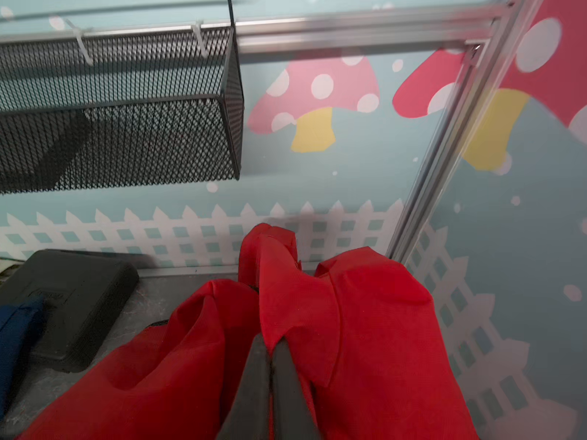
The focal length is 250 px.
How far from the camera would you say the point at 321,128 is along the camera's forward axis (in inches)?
15.63

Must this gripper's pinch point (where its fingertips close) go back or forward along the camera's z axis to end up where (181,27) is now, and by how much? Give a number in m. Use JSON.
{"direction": "forward", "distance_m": 0.167}

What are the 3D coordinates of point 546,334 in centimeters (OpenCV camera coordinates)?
(27.7, 11.8, 30.2)

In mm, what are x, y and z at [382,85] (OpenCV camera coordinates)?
(128, -182, 365)

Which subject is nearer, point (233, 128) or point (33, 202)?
point (233, 128)

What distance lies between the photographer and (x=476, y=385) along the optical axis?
40.7cm

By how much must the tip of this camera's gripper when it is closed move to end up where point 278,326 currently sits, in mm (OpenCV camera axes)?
(2, -11, -3)

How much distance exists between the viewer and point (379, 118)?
39.5cm

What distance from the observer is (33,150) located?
198 mm

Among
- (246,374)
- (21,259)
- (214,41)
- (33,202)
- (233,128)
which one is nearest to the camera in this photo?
(246,374)

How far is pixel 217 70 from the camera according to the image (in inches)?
11.76

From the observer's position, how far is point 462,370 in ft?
1.43

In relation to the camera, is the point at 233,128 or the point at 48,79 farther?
the point at 48,79

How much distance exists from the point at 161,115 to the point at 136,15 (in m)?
0.21

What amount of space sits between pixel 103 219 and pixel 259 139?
0.36 m

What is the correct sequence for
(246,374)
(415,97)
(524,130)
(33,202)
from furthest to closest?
(33,202) > (415,97) > (524,130) > (246,374)

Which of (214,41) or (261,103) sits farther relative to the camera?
(261,103)

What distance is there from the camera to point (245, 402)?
0.208 feet

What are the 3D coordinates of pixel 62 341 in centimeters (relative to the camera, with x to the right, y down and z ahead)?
(-37.7, 18.5, 37.2)

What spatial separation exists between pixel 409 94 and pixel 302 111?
15.8cm

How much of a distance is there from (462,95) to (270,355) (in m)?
0.43

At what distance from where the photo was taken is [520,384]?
1.102ft

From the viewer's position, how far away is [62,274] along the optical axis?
0.46 meters

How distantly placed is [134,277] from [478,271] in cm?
62.6

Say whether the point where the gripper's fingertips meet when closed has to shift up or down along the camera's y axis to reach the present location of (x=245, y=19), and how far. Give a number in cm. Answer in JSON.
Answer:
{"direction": "up", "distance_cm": 26.6}

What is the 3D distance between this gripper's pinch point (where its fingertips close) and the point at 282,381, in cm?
2.7

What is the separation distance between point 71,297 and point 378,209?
60.9cm
